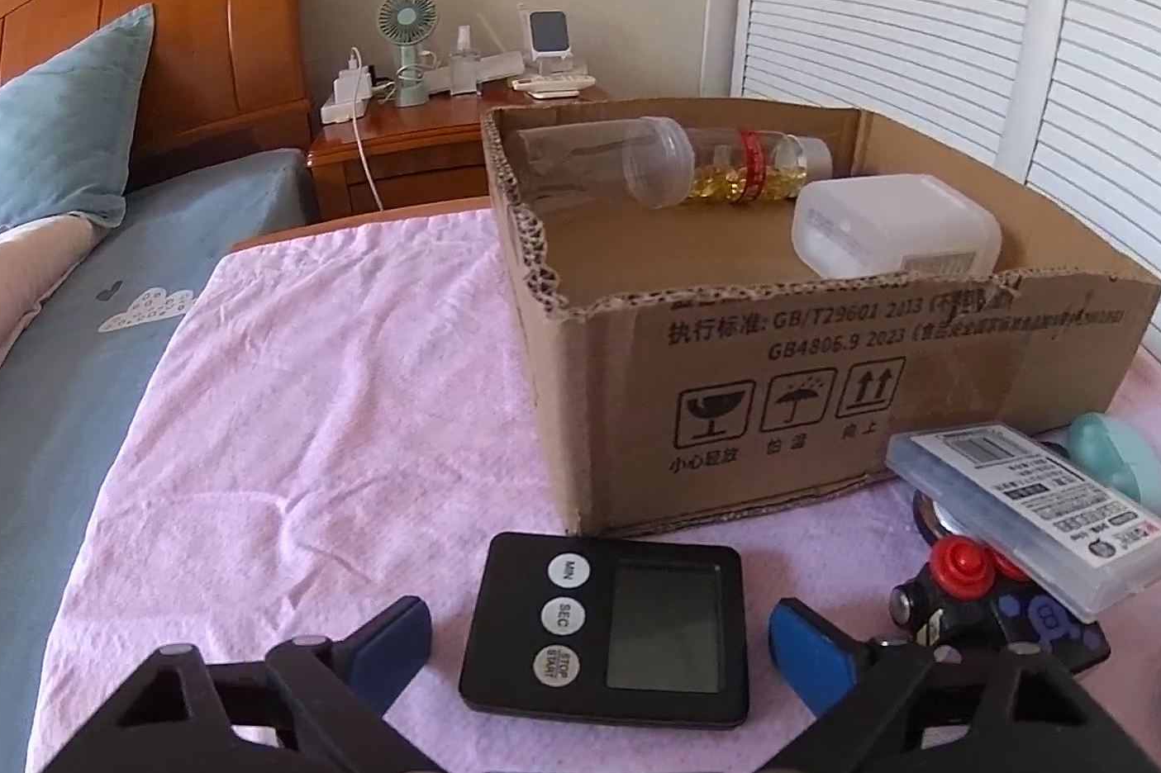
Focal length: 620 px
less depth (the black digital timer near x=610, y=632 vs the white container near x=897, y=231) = the black digital timer
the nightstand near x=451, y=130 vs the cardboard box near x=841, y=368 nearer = the cardboard box
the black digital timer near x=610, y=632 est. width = 0.069 m
